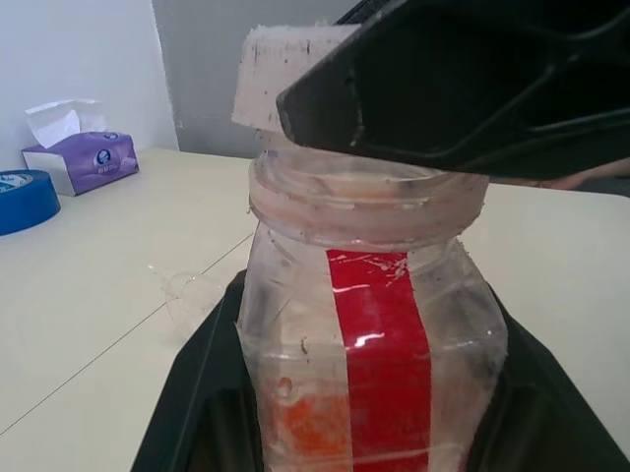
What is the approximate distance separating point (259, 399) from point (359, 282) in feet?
0.081

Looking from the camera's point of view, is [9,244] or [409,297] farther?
[9,244]

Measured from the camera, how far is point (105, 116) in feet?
1.981

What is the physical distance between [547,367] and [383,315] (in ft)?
0.096

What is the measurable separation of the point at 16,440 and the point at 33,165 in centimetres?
44.9

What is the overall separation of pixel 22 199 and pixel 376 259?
0.523 m

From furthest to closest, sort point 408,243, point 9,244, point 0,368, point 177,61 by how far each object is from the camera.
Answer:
point 177,61, point 9,244, point 0,368, point 408,243

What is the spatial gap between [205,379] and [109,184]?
0.606m

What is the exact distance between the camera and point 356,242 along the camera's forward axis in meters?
0.060

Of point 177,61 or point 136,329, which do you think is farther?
point 177,61

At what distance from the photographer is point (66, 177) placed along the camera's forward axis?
20.62 inches

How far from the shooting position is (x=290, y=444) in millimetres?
62

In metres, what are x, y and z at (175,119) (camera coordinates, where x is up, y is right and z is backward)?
(0.242, -0.284, -0.787)

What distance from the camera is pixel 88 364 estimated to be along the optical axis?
0.259 meters

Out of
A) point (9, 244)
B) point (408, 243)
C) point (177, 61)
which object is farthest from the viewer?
point (177, 61)

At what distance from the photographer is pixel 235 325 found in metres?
0.068

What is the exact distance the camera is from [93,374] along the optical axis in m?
0.251

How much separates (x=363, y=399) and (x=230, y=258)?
0.326 metres

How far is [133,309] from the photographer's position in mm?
309

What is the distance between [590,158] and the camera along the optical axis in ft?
0.175

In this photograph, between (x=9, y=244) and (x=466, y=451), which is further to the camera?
(x=9, y=244)

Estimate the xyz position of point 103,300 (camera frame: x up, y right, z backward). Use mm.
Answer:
(-52, -176, -321)

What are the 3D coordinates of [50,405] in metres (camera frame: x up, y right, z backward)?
(-0.101, -0.159, -0.231)
